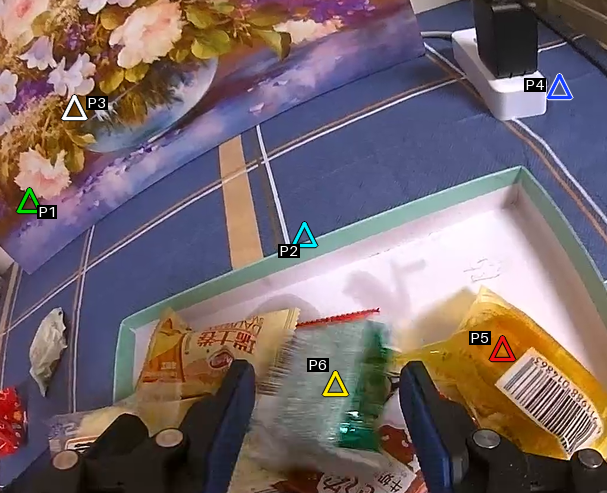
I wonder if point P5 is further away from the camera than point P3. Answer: No
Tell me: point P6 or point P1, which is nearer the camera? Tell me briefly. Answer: Point P6 is closer to the camera.
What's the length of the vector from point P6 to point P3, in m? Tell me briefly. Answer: Somewhere around 0.370 m.
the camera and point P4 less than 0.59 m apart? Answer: Yes
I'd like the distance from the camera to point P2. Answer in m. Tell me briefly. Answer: It's 0.262 m away.
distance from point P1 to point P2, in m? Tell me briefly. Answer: I'd say 0.366 m.
